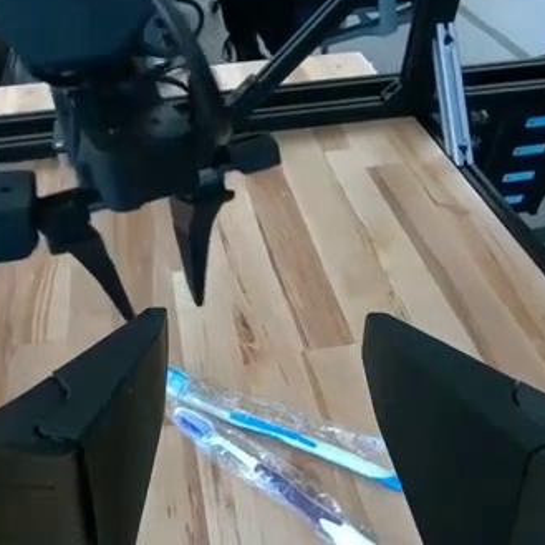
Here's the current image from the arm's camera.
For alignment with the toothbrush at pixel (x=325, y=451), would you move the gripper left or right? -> right
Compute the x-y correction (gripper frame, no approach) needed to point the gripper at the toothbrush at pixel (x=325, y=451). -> right 5.7 cm and down 18.3 cm
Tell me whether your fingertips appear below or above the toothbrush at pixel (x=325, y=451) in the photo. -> above
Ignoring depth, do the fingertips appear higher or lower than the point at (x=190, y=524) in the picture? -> higher
